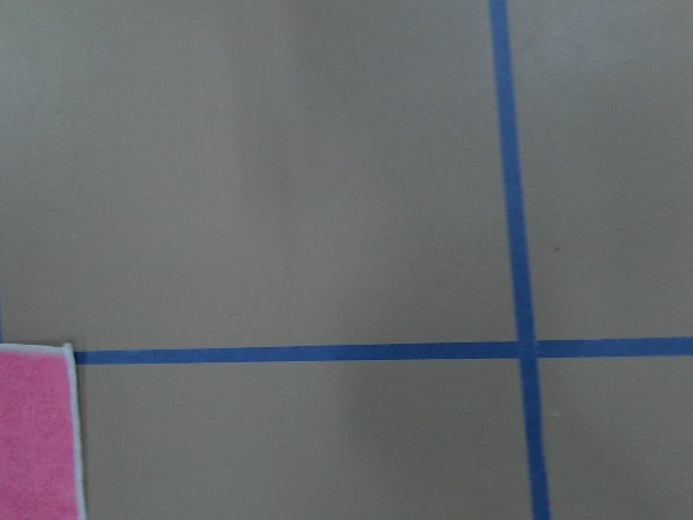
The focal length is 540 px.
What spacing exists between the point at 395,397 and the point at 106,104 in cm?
29.5

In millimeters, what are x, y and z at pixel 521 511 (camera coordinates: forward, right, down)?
(328, 106, 152)

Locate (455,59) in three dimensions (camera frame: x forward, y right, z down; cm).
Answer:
(34.1, 6.9, -12.6)

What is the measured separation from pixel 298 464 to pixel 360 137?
0.722ft

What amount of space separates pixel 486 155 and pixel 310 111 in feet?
0.390

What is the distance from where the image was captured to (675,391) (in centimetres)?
31.1

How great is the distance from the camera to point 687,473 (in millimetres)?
309

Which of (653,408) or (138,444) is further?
(138,444)

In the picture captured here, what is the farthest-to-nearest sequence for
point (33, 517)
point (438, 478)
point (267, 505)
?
point (33, 517) → point (267, 505) → point (438, 478)

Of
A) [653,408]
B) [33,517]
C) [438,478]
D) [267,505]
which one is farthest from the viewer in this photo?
[33,517]

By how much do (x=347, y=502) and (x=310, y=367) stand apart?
9.0cm

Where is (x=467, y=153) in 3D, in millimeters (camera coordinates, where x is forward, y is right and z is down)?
(338, 75, -66)

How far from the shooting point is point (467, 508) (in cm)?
33.5

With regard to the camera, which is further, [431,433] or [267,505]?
[267,505]

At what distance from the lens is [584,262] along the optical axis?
1.059 feet

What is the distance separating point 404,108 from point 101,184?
227 millimetres

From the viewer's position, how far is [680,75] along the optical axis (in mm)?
313

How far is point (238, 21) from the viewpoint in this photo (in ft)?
1.228

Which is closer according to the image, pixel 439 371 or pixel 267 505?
pixel 439 371

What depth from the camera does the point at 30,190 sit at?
1.352ft

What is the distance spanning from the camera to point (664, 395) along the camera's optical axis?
31.2cm

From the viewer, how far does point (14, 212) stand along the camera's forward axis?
41.5cm

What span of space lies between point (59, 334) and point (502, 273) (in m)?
0.322
